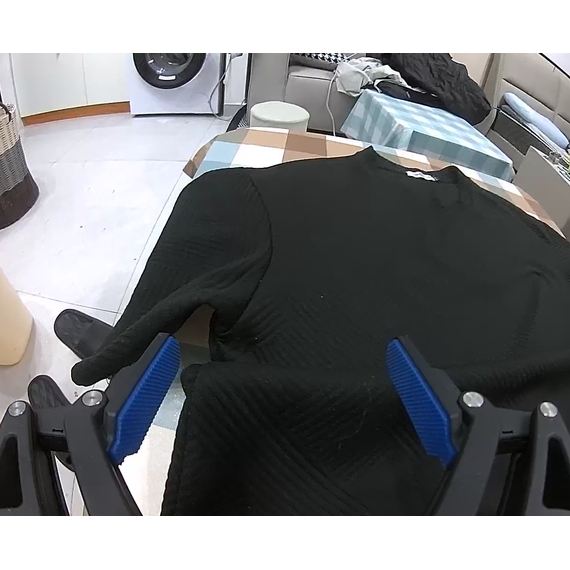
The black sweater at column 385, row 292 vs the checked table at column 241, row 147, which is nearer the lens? the black sweater
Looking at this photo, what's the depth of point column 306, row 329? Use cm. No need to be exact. 23 cm
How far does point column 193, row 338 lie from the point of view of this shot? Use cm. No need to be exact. 23 cm
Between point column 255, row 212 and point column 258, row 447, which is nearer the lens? point column 258, row 447
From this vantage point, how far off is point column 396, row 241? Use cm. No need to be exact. 32 cm
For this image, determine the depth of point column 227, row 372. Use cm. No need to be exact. 18 cm
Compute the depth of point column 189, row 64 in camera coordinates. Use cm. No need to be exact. 143 cm
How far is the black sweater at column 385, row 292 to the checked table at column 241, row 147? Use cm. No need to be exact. 36 cm
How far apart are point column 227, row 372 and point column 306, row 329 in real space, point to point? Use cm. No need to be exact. 8 cm
